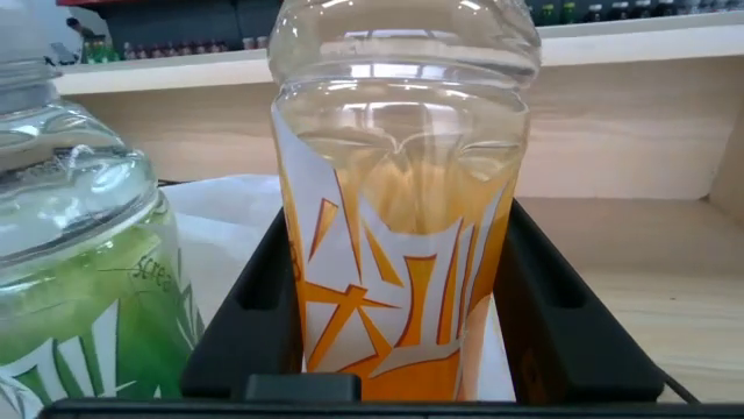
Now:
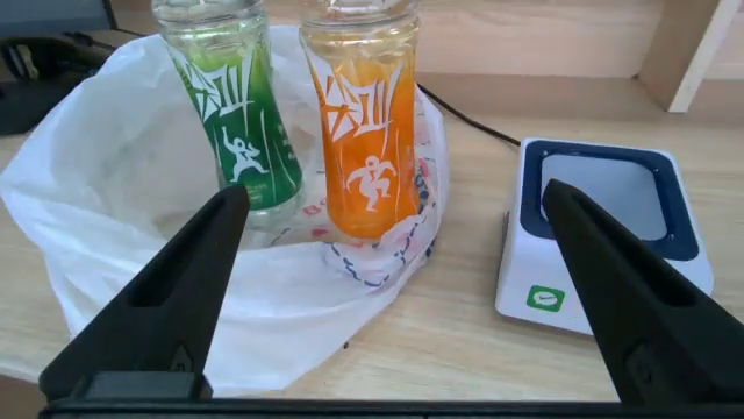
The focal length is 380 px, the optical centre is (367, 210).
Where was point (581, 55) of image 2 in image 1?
[631, 174]
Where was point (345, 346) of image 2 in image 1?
out of view
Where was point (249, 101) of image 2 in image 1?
[122, 385]
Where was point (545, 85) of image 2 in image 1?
[593, 214]
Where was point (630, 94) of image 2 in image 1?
[714, 226]
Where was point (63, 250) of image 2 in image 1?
out of view
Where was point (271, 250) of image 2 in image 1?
out of view
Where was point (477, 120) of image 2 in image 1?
hidden
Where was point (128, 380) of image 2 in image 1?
on the gripper
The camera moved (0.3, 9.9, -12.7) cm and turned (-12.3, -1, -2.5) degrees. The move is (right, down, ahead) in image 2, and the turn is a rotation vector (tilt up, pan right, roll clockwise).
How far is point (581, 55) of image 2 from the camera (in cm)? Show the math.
In image 1: (631, 174)
Lens distortion: small
Corrected for the turn = (631, 174) rotated by (12.3, 1, 2.5) degrees = (656, 100)
Shift in x = 656 - 581 = 75 px
Pixels from centre = 656 - 367 = 289 px
Depth = (focal length × move right - pixels from centre × move ahead) / shift = (380 × 0.3 - 289 × (-12.7)) / 75 = (114 - (-3670.3)) / 75 = 3784.3 / 75 = 50.5 cm
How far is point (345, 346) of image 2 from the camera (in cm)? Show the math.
In image 1: out of view, so can't triangulate
Estimated depth ≈ 23.2 cm
